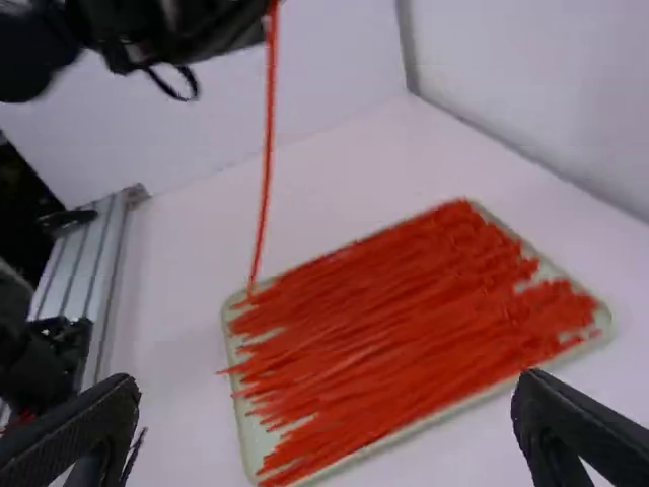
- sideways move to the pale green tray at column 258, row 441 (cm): left: 6.6
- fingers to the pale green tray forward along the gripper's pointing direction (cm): 19.0
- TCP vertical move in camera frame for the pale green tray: down
